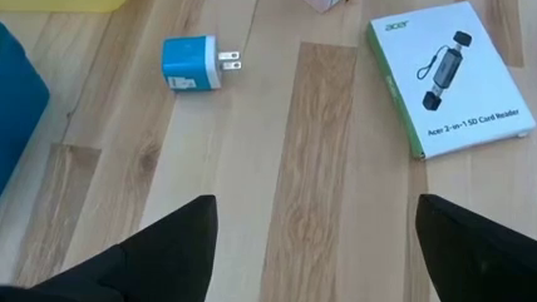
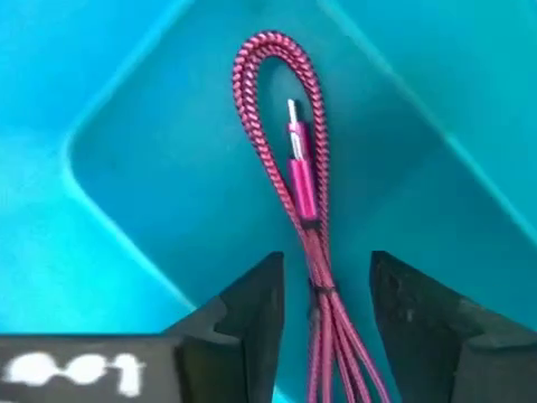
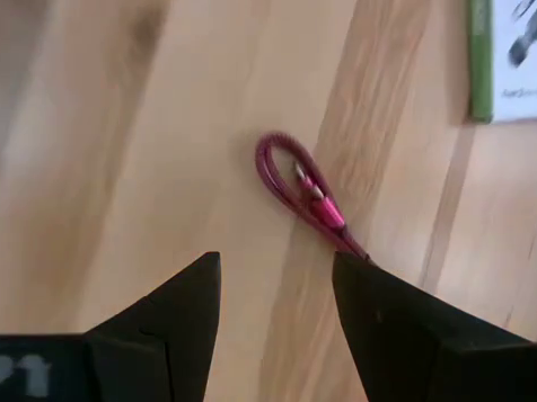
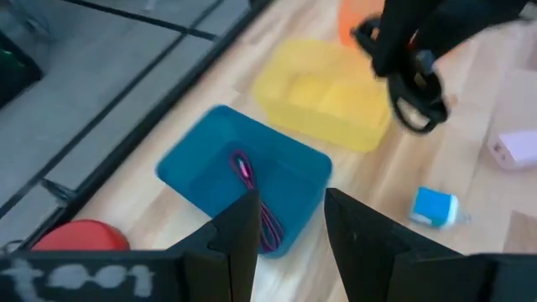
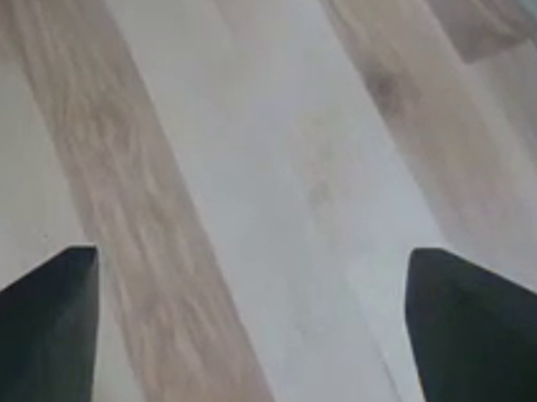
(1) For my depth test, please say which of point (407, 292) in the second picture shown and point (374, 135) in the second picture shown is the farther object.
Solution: Point (374, 135) in the second picture shown.
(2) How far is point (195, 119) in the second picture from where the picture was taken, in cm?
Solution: 13.4 cm.
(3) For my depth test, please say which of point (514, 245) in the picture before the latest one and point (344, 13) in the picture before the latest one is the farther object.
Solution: Point (344, 13) in the picture before the latest one.
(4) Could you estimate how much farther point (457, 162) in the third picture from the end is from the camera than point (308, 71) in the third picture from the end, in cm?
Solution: 4.3 cm.
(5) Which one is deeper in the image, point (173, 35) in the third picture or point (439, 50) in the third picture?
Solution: Point (439, 50) in the third picture.
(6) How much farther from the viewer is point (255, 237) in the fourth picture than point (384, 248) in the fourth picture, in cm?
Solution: 2.4 cm.
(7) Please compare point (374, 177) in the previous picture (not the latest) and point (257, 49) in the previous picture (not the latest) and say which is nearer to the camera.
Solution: Point (374, 177) in the previous picture (not the latest).
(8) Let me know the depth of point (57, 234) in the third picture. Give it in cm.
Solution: 14.8 cm.
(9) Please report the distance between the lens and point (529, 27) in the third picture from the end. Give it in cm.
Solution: 22.5 cm.
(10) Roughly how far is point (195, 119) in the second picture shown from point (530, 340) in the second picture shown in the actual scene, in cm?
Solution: 11.7 cm.
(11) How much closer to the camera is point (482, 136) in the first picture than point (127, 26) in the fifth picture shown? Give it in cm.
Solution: 9.2 cm.
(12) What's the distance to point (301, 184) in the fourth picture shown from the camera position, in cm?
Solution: 35.8 cm.
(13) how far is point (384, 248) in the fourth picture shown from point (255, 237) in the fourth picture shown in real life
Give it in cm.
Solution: 4.0 cm.
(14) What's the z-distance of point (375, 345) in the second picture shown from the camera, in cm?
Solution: 13.7 cm.
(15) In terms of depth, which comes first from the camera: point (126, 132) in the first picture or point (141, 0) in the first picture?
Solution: Point (126, 132) in the first picture.
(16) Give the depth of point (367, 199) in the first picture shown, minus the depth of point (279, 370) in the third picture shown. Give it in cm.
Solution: 8.9 cm.
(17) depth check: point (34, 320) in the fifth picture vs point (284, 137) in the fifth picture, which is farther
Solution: Point (284, 137) in the fifth picture.
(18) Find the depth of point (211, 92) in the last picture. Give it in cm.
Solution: 35.9 cm.
